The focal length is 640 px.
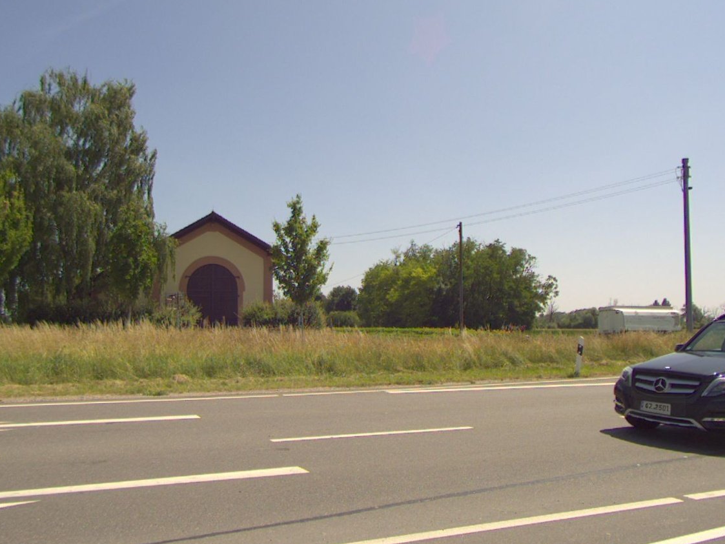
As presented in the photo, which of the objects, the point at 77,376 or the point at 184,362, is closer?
the point at 77,376

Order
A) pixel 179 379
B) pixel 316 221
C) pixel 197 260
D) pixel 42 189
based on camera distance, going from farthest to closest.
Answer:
pixel 197 260 > pixel 42 189 > pixel 316 221 > pixel 179 379

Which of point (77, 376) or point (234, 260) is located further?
point (234, 260)

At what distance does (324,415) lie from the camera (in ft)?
29.5

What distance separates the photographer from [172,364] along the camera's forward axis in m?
14.7

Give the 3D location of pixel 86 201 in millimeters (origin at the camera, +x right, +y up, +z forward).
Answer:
(-14685, 3599, 32571)

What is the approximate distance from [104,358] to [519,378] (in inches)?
378

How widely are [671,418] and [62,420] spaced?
865cm

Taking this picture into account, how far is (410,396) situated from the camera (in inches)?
454

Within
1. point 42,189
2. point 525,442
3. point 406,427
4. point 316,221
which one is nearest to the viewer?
point 525,442

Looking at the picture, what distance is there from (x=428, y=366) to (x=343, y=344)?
244cm

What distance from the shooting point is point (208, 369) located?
15080 millimetres

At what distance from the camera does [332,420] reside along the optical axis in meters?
8.69

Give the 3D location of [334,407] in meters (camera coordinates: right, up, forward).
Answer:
(-0.45, -2.04, 9.86)

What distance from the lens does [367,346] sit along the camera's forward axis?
17.8 meters

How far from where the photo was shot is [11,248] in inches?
638

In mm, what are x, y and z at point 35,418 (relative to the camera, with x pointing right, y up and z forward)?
(-4336, -1866, 7921)

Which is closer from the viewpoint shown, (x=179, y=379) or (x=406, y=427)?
(x=406, y=427)

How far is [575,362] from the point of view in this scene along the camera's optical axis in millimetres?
19940

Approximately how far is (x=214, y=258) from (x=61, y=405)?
3565cm

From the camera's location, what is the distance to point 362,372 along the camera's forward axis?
15.7m

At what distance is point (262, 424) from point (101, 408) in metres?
2.69

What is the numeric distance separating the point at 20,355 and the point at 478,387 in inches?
393
